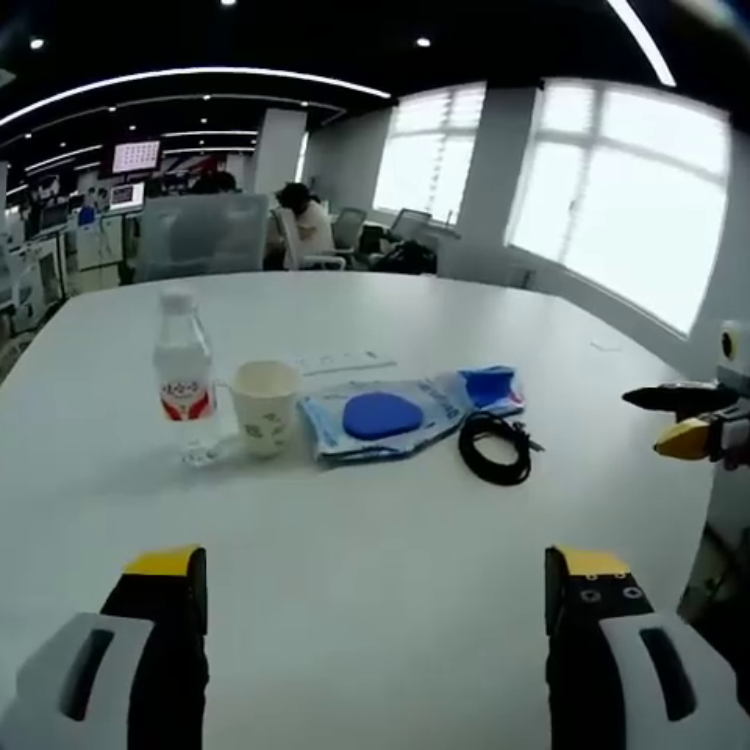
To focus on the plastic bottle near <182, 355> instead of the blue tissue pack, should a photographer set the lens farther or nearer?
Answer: Nearer.
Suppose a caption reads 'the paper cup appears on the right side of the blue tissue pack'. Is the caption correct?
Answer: No.
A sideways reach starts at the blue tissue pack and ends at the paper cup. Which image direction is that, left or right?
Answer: Left.
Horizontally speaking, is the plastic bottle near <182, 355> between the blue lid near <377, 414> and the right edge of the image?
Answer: No.
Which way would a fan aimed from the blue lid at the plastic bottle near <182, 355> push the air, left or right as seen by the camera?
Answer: Left.
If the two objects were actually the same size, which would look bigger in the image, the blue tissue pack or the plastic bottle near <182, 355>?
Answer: The plastic bottle.
